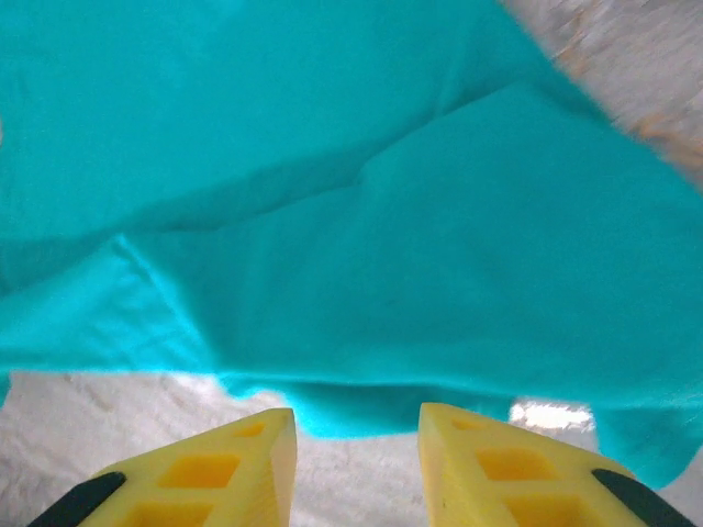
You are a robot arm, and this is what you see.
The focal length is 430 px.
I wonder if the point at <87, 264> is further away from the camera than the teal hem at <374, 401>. Yes.
